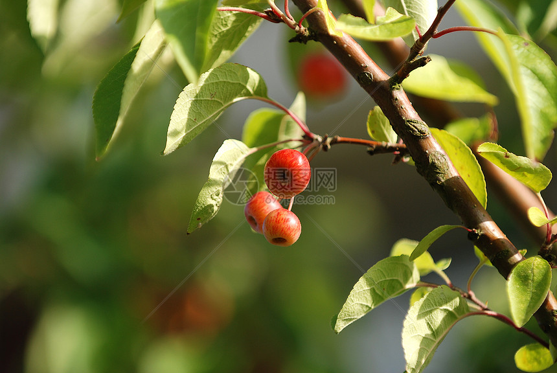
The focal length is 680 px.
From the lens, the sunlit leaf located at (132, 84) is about seventeen centimetres away.
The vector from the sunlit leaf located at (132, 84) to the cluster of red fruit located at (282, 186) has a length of six centimetres.
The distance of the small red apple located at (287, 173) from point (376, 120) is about three centimetres.
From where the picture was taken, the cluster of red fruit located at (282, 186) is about twenty centimetres away.
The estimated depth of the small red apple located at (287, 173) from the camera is twenty centimetres.
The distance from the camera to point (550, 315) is seventeen centimetres.
